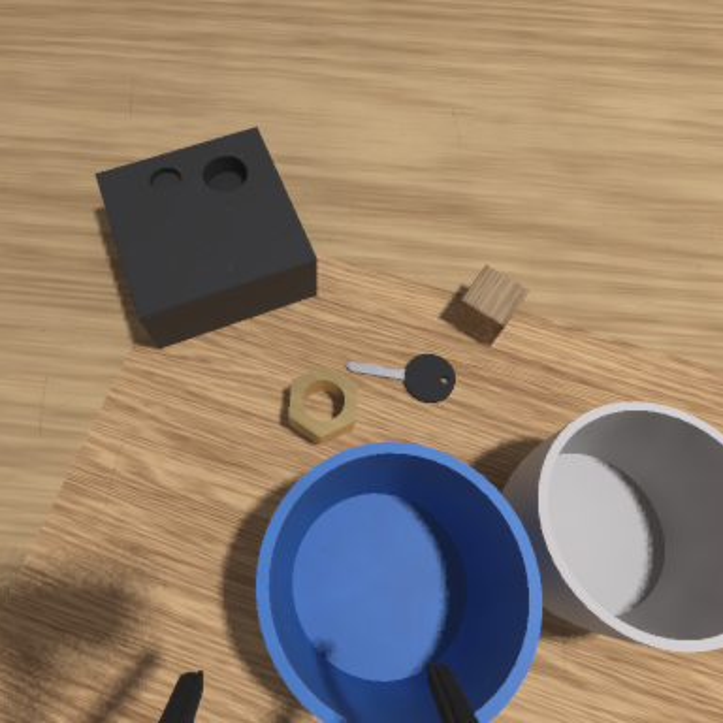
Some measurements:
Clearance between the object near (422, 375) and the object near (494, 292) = 2 cm
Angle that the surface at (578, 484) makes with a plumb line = 90°
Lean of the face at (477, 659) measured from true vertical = 6°
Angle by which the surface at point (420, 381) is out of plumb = 90°
